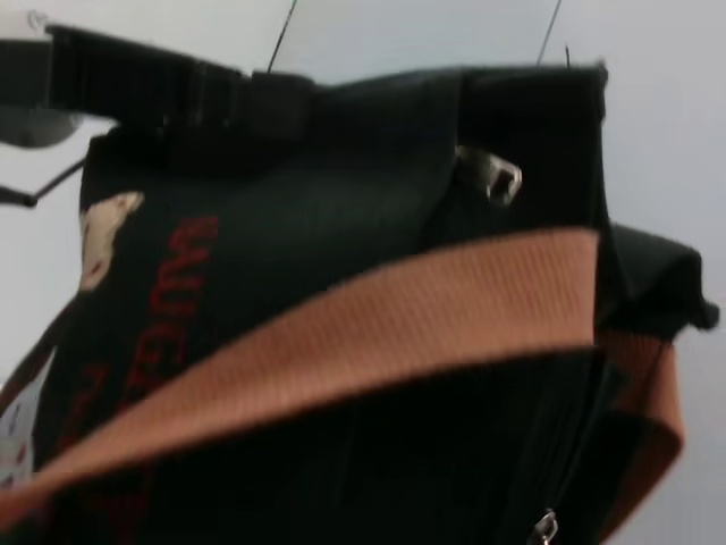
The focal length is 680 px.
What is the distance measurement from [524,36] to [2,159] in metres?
0.559

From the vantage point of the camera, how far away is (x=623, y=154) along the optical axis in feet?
2.088

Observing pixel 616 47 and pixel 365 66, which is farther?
pixel 365 66

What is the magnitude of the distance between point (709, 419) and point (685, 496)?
64 millimetres

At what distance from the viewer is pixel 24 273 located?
0.765 m

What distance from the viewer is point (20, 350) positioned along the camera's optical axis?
2.557 feet

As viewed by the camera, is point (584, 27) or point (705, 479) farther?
point (584, 27)

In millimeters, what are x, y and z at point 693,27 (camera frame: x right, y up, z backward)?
(295, 225, -633)

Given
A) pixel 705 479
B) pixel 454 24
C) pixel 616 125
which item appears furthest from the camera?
pixel 454 24

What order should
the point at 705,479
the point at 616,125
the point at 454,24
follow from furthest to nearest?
the point at 454,24 > the point at 616,125 > the point at 705,479

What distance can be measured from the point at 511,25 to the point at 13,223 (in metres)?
0.573

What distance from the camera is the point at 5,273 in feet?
2.460

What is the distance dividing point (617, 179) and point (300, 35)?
0.497 meters

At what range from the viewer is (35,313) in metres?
0.782

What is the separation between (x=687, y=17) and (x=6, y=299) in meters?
0.747

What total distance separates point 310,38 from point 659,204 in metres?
0.520

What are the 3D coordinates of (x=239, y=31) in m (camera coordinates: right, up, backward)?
(-0.169, 0.314, -0.894)

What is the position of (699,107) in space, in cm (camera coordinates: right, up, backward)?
(29.0, 14.7, -61.3)

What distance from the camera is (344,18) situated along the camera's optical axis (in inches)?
34.95

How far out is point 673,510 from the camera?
1.824 ft

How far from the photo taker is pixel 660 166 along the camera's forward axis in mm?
617

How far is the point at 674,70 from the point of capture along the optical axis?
632 millimetres
